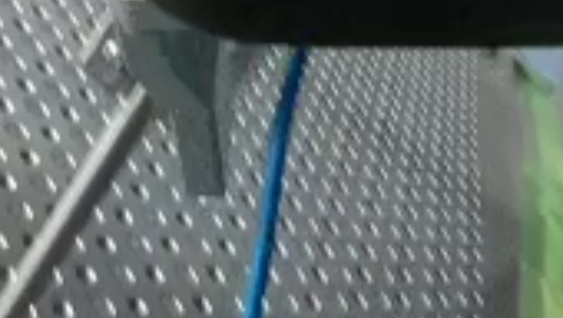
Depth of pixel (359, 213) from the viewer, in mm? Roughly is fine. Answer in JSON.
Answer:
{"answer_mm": 478}
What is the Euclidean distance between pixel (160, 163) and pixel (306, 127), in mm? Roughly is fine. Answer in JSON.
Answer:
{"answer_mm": 122}
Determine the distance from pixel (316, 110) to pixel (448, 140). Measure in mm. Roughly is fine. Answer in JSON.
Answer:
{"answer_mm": 114}
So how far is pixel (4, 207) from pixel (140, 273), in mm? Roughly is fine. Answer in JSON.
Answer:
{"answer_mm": 51}
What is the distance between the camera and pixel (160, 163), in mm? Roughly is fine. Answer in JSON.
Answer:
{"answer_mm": 414}
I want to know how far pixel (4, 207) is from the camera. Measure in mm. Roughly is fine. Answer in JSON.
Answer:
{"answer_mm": 341}
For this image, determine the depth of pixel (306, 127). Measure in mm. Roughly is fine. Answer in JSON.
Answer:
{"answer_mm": 518}
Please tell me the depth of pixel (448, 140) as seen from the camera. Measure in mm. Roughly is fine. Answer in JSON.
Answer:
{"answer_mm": 617}
